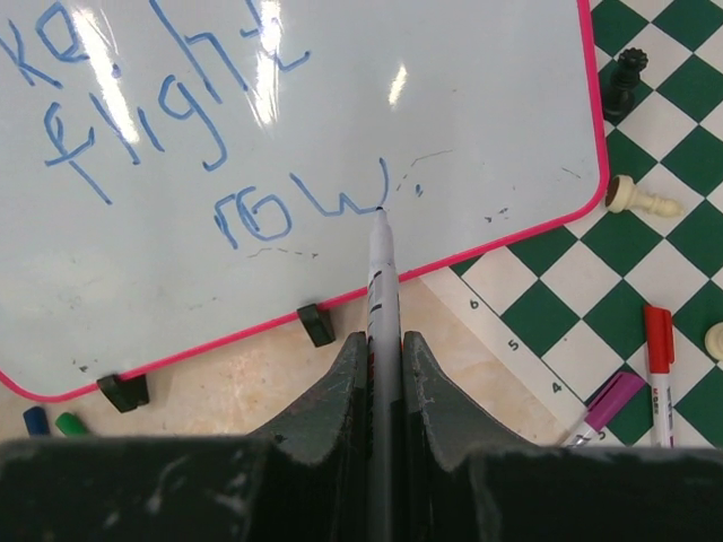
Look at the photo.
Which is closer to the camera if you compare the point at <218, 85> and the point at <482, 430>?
The point at <482, 430>

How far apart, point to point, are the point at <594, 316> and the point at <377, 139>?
About 6.9 inches

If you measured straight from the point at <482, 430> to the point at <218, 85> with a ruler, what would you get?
About 9.2 inches

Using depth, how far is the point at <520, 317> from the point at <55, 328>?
About 11.8 inches

